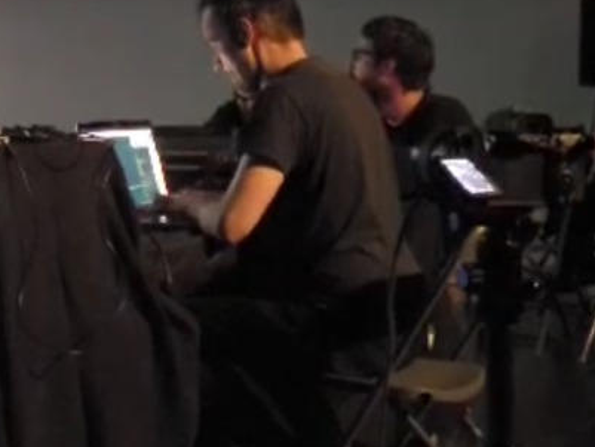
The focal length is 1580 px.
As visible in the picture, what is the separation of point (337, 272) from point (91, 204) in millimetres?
834

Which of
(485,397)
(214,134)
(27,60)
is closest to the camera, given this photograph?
(485,397)

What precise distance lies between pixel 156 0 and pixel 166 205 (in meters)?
6.66

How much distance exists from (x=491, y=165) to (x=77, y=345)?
0.97m

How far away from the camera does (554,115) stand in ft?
29.1

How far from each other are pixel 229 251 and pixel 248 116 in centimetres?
36

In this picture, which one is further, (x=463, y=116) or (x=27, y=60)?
(x=27, y=60)

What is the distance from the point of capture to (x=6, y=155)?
94.4 inches

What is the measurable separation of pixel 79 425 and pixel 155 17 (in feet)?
24.9

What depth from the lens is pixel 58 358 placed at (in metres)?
2.46

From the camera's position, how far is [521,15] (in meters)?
8.86

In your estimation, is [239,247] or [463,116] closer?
[239,247]

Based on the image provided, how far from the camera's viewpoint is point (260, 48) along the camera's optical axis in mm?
3341

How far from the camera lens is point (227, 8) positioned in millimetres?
3318

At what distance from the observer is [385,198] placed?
3.41 metres

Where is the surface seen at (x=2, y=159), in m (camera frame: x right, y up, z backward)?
(-0.45, 0.10, -2.38)

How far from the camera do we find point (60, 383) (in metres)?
2.47

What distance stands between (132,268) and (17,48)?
26.0 feet

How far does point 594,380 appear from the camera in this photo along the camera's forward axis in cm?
610

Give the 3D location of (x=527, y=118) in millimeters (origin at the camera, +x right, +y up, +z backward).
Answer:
(1047, 488, -7520)

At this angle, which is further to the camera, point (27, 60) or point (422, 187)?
point (27, 60)

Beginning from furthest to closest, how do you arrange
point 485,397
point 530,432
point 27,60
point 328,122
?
point 27,60
point 530,432
point 328,122
point 485,397

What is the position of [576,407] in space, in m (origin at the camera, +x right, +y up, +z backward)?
(0.92, -0.62, -5.52)
